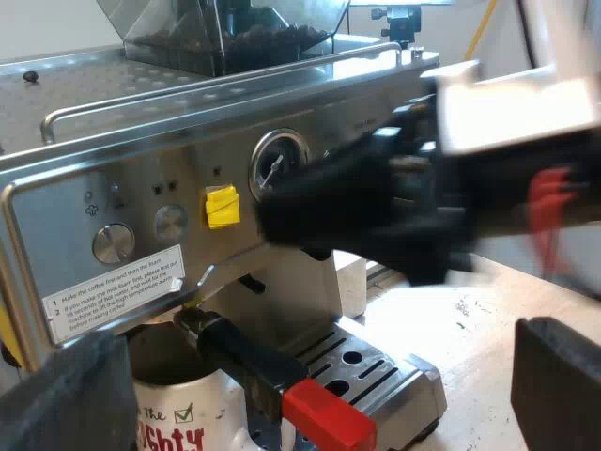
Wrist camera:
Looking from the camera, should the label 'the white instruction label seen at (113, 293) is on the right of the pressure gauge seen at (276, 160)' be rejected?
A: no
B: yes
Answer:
B
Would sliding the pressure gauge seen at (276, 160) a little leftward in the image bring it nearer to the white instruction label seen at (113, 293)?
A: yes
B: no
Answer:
A
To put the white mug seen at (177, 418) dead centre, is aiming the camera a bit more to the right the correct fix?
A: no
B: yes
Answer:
A
